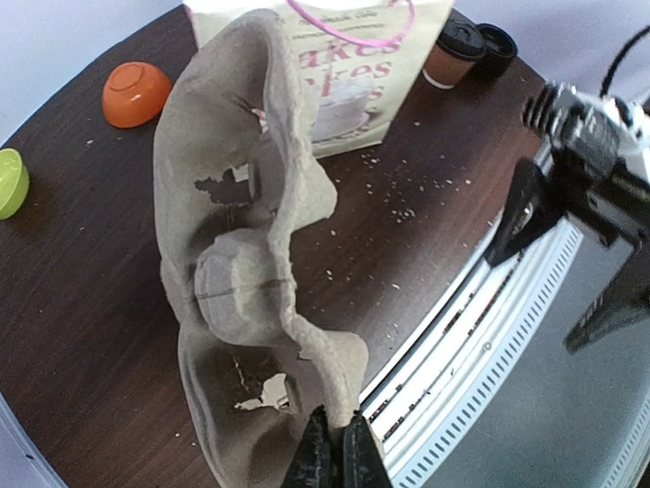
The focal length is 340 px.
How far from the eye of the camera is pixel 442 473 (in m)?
0.358

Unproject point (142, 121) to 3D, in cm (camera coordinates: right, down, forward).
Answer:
(-28.3, -19.4, 42.5)

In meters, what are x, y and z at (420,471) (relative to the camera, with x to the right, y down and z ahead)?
(0.107, 0.270, 0.357)

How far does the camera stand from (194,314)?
13.3cm

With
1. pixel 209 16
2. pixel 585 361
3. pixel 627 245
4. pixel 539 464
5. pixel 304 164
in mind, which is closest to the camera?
pixel 304 164

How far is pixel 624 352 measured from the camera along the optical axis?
17.15 inches

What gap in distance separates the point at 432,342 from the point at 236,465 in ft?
1.065

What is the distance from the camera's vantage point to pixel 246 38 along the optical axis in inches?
4.09

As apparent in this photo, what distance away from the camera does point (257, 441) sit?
0.446ft

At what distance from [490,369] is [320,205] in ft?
1.291

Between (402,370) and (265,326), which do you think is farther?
(402,370)

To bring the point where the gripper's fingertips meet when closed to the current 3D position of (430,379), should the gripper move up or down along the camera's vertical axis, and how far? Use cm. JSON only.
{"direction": "down", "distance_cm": 10.3}

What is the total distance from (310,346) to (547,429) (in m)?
0.495

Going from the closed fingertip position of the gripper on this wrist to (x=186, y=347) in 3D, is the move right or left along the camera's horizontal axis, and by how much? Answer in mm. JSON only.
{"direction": "left", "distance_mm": 64}

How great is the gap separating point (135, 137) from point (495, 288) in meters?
0.555

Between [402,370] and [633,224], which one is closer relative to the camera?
[633,224]

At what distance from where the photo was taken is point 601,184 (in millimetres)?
155

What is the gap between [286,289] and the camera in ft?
0.314

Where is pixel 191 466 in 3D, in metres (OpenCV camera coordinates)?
(-0.170, 0.252, 0.327)

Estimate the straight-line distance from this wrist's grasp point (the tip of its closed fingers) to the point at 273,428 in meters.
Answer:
0.063

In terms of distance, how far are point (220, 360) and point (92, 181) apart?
1.370ft

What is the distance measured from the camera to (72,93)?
1.410 feet

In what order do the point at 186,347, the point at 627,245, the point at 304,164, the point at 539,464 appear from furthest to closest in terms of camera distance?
the point at 627,245
the point at 539,464
the point at 186,347
the point at 304,164

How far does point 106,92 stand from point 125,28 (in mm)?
202

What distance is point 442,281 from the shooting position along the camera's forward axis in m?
0.426

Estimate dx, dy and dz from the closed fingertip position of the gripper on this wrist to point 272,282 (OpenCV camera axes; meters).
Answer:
(-0.019, -0.044, 0.005)

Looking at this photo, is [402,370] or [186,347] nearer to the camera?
[186,347]
